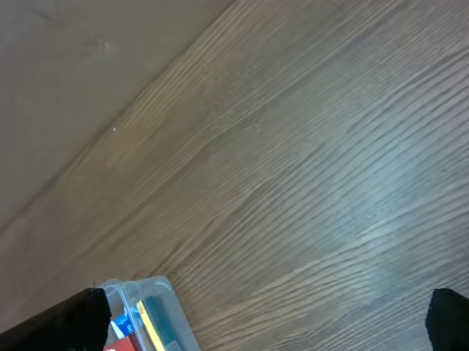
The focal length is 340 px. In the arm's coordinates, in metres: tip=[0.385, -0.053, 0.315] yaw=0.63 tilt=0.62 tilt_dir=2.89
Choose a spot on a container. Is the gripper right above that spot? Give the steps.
Container: at (150, 290)
Where the gripper would land: (380, 224)
Gap right in the image: about -0.310 m
Gap up in the image: about -0.106 m
Image right, in the arm's axes = (cos(yaw), sin(yaw)) = (cos(0.63), sin(0.63)) = (0.808, 0.589)
Image up, in the arm's axes = (-sin(yaw), cos(yaw)) = (-0.589, 0.808)
Move = gap right * image right + gap up * image up = -0.310 * (0.808, 0.589) + (-0.106) * (-0.589, 0.808) = (-0.188, -0.268) m
Target = tip + move = (0.385, -0.053) + (-0.188, -0.268) = (0.197, -0.321) m
Distance to move = sqrt((-0.188)^2 + (-0.268)^2) = 0.327 m
Lined up (within 0.02 m)? 0.327 >= 0.02, so no
